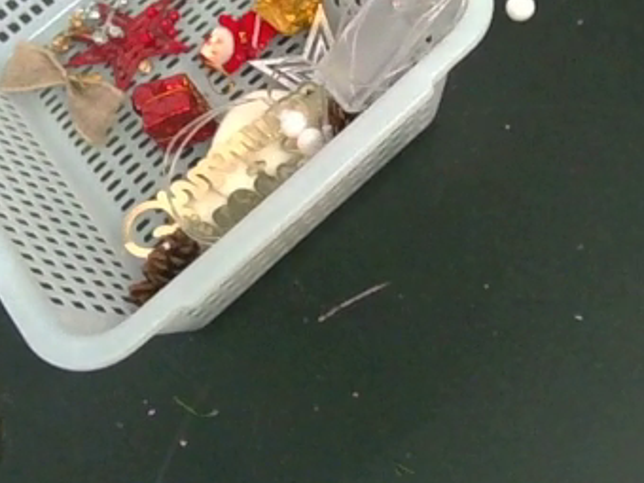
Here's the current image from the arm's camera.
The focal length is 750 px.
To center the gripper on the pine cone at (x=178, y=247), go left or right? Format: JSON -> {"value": "left"}
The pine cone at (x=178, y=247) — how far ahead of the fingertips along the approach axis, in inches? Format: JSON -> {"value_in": 9.7}
